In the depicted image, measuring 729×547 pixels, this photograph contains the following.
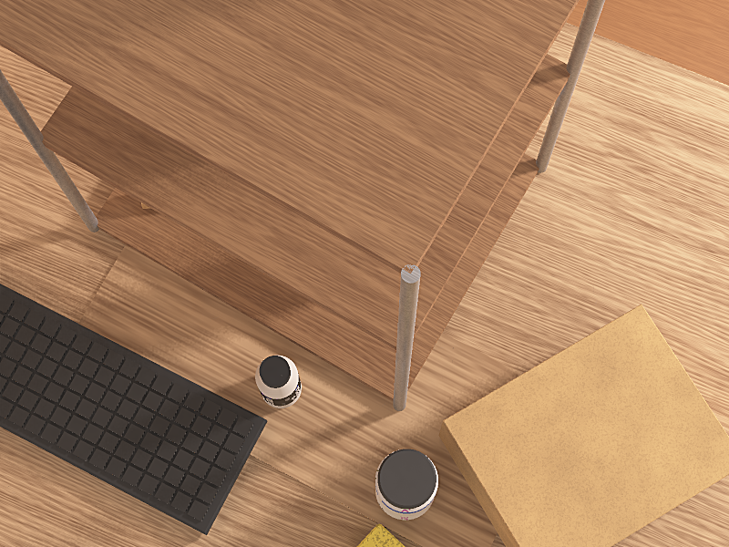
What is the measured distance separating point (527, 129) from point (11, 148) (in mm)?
601

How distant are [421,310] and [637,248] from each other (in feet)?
1.26

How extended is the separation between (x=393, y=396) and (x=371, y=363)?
0.134 feet

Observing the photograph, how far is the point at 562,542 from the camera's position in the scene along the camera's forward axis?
1310 millimetres

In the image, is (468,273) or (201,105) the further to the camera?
(468,273)

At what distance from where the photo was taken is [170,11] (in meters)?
1.00

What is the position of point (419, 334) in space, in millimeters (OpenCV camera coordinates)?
(57, 63, 1448)

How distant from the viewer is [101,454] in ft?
4.64

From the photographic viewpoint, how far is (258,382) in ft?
4.53

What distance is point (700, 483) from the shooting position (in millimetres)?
1323

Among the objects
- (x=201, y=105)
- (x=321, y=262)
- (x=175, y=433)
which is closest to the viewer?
(x=201, y=105)

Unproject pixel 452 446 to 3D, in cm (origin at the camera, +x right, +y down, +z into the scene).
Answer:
(8.7, 17.0, 137.6)

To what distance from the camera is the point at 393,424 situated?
1437 mm

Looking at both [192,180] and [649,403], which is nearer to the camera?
[192,180]

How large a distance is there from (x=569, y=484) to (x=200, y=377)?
39.6 cm

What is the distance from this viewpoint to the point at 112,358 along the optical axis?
4.726ft

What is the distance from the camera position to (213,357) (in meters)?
1.46
